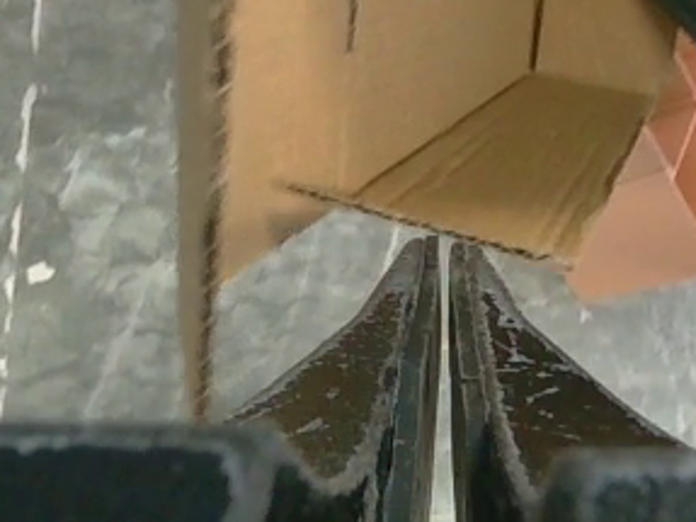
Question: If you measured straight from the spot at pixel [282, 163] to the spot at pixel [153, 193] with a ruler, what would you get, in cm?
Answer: approx. 20.3 centimetres

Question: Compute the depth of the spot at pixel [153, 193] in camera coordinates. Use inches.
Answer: approx. 13.8 inches

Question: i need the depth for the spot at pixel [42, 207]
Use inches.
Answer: approx. 12.6 inches

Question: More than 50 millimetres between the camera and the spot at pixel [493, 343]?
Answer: yes

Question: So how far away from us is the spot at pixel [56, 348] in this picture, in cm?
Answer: approx. 31.5 centimetres

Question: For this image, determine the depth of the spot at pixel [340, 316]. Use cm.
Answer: approx. 40.7 centimetres

